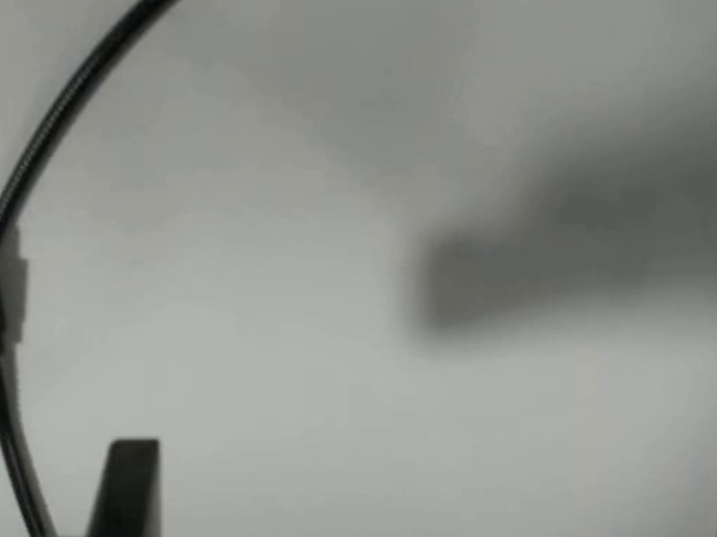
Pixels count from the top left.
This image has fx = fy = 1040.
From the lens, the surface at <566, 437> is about 21.6cm away.
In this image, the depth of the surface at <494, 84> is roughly 19.4cm.
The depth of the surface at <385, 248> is 20.6cm.
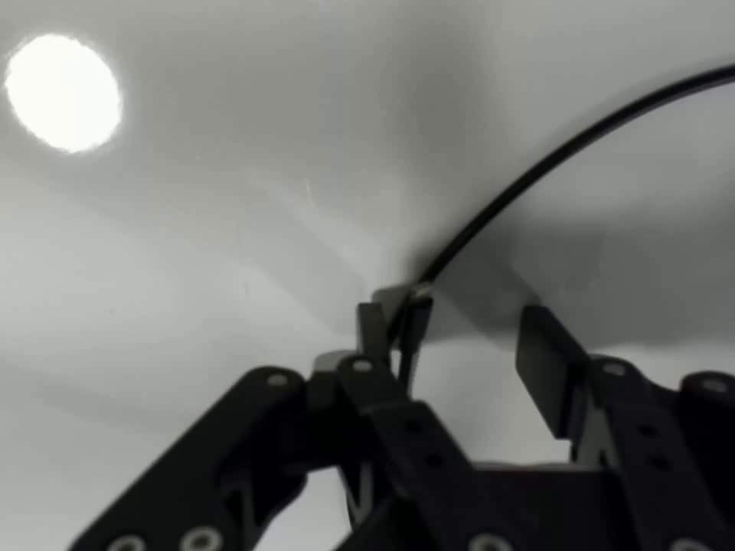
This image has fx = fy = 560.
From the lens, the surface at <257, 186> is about 16.1cm away.
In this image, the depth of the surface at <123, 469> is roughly 21.2cm.
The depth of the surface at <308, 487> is 20.7cm.
